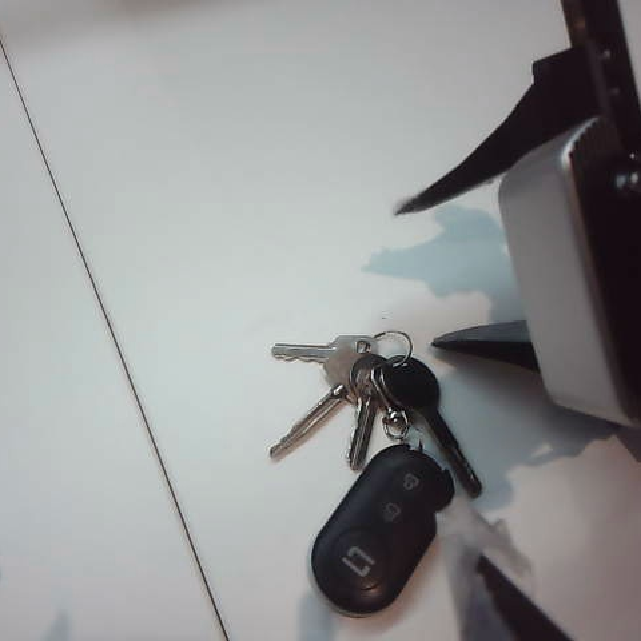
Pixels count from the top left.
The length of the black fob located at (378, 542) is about 6.9 centimeters.
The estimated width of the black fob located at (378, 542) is 3.5 centimeters.
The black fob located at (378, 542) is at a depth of 22.3 centimeters.
